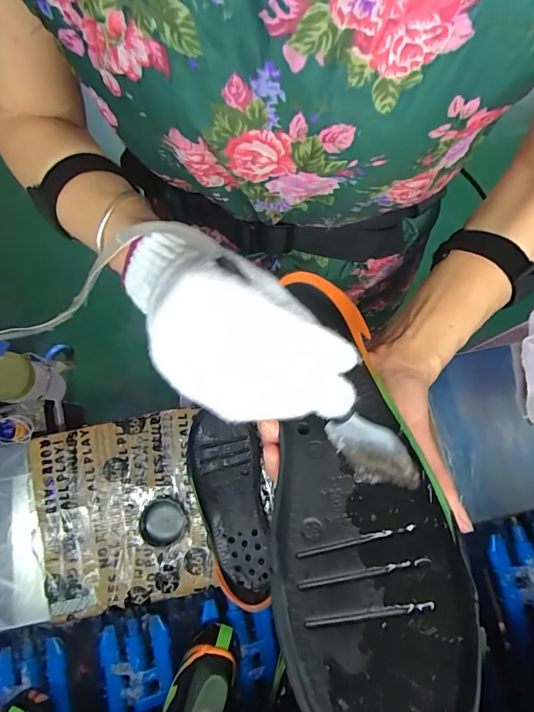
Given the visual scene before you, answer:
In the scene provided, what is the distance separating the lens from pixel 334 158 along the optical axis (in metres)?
0.213

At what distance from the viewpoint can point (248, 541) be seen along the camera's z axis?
531mm

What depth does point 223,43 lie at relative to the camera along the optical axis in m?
0.175

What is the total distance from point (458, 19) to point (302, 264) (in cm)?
22.3

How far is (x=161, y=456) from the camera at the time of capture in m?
0.578

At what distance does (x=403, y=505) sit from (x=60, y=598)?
51.6 cm

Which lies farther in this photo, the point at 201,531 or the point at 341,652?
the point at 201,531

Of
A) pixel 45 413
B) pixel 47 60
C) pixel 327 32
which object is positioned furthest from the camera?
pixel 45 413

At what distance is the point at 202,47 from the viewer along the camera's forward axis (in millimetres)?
178

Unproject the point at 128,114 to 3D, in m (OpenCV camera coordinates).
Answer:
(-0.078, -0.136, 0.229)

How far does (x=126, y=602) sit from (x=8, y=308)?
1445 millimetres

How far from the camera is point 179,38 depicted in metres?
0.176

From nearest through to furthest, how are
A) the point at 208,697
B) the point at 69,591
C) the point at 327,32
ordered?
the point at 327,32, the point at 208,697, the point at 69,591

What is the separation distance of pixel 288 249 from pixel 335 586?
0.266 m

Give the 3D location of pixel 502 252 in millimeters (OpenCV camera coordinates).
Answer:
(180, -79, 311)

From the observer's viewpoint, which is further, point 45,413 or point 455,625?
point 45,413

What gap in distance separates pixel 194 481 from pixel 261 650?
9.72 inches

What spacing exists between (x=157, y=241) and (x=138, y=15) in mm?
114

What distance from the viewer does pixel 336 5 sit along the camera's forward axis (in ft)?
0.513

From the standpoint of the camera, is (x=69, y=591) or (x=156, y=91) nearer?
(x=156, y=91)

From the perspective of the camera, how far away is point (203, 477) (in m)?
0.549

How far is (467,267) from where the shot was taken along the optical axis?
314mm

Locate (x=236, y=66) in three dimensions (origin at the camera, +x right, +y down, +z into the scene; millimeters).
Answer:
(-14, -130, 182)
